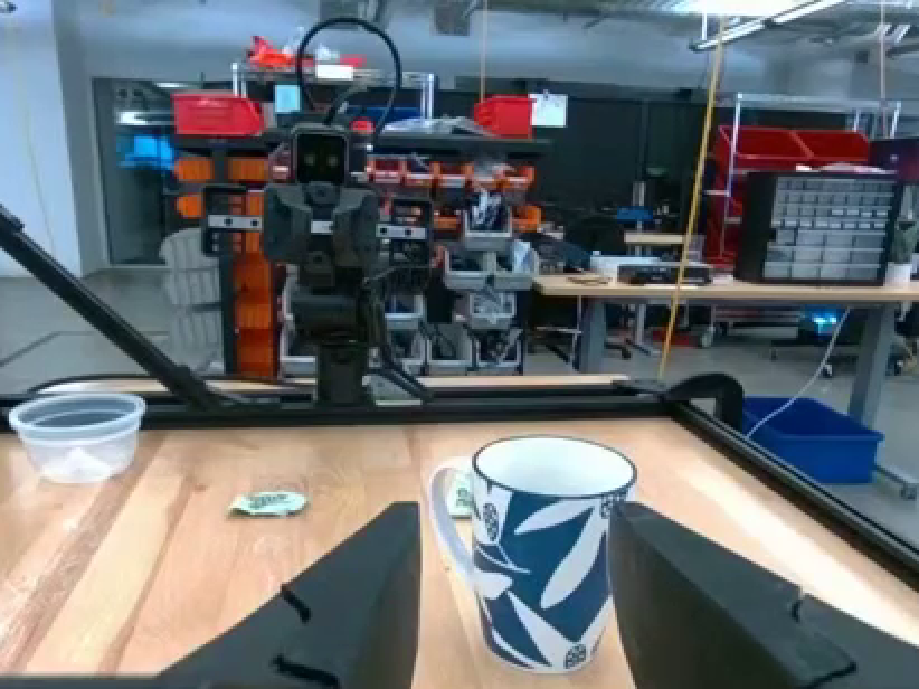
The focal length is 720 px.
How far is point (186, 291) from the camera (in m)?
2.544
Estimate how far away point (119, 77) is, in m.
4.951
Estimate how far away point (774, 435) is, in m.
2.583
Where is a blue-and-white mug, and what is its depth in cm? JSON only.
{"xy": [555, 468], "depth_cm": 39.8}
